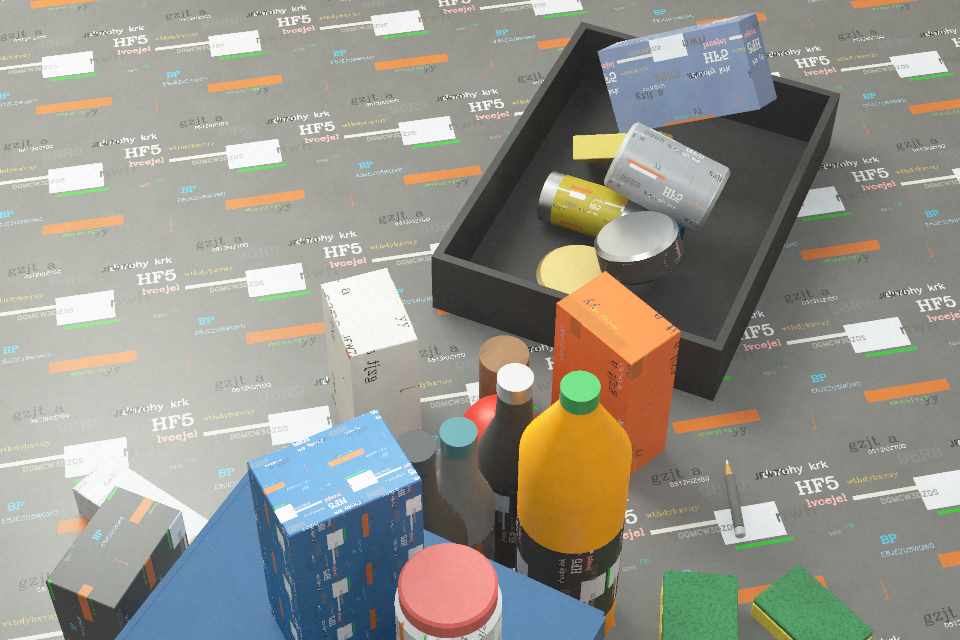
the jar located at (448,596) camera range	103 centimetres
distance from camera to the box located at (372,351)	152 centimetres
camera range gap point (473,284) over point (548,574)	30 centimetres
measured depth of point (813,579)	151 centimetres
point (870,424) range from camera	166 centimetres
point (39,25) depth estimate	206 centimetres
